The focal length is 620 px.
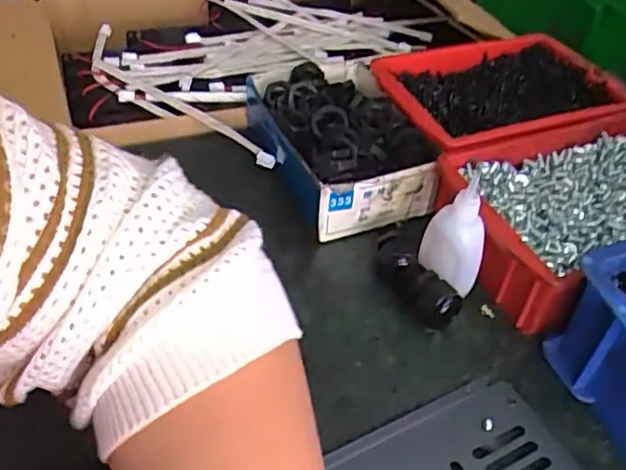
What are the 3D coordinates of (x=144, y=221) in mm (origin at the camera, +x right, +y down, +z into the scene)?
(-58, -5, 214)

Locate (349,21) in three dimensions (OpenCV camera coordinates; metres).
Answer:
(0.041, -0.237, 0.695)

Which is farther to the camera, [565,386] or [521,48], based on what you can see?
[521,48]

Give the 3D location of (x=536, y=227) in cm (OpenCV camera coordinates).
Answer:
(14.9, -0.5, 41.7)

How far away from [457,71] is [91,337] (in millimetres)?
464

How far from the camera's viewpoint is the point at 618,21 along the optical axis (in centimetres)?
90.7

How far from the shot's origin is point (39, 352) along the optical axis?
0.208 metres

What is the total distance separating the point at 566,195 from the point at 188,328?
340 mm

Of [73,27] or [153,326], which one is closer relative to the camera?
[153,326]

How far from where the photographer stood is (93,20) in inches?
25.69

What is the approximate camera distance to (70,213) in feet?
0.670

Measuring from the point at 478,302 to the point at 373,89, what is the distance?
0.210m

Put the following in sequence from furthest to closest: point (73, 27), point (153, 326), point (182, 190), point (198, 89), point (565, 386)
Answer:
point (73, 27) > point (198, 89) > point (565, 386) > point (182, 190) > point (153, 326)

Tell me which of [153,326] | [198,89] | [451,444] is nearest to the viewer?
[153,326]

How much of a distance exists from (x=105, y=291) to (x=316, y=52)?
0.480 metres

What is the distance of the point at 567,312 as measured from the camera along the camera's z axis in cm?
37.2

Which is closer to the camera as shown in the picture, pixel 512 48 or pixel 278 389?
pixel 278 389

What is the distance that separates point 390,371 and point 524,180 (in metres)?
0.186

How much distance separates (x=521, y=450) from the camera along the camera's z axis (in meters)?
0.333

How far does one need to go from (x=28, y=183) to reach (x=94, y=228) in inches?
0.96

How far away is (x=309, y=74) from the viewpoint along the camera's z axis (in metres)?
0.531

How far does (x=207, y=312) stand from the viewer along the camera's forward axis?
0.690 ft

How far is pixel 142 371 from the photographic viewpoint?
20.7 cm
